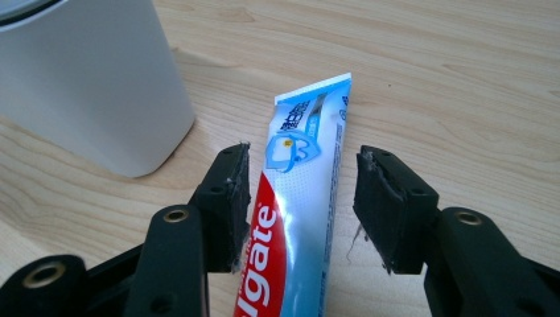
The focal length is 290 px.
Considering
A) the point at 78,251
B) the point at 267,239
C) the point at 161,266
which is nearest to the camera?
the point at 161,266

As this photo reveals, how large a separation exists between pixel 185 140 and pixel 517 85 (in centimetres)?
25.1

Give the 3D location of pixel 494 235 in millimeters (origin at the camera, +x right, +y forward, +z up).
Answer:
(47, 62, -17)

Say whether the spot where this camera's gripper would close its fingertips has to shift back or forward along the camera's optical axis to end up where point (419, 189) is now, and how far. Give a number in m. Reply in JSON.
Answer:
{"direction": "back", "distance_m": 0.039}

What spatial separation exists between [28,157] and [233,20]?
20.2 centimetres

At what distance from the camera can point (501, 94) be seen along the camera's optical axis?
21.3 centimetres

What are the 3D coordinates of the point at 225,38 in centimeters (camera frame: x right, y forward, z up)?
(-5.0, 26.2, 10.9)

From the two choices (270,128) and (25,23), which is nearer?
(25,23)

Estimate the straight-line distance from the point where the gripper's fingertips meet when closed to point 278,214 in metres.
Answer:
0.033

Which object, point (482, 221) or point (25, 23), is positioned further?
point (25, 23)

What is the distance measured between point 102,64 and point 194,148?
8.5 cm

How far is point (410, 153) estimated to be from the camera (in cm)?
18.9

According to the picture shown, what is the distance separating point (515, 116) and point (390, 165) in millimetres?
179

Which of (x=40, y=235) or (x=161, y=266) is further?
(x=40, y=235)

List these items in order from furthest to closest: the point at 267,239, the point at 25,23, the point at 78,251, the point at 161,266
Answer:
1. the point at 78,251
2. the point at 267,239
3. the point at 25,23
4. the point at 161,266

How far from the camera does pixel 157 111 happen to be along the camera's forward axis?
166 mm

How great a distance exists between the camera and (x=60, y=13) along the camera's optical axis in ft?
0.329

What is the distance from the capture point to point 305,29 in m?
0.264

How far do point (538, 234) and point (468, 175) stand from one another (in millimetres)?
46

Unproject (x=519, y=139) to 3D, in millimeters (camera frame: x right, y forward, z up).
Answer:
(161, 191, 13)

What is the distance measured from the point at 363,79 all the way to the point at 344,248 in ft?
0.442

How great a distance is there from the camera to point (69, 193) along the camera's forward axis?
0.607 ft

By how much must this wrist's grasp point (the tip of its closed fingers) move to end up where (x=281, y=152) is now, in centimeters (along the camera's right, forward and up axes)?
(-0.7, 4.5, 1.0)

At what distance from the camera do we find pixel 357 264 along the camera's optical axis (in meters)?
0.155

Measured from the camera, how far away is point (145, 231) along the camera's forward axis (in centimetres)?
16.9

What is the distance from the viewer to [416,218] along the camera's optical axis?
0.240ft

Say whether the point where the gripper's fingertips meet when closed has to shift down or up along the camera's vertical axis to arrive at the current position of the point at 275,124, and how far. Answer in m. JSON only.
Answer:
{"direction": "up", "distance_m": 0.027}
